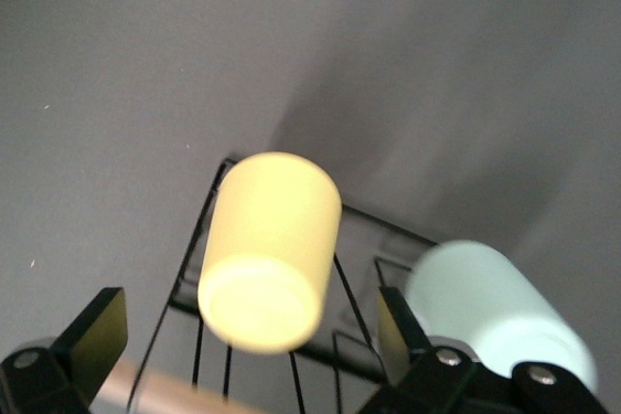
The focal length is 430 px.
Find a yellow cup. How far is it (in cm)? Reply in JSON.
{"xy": [274, 239], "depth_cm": 19.4}
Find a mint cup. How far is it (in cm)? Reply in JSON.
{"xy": [489, 309], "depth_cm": 20.9}
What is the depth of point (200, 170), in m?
0.338
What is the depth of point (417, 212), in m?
0.349
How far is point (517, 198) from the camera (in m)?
0.348
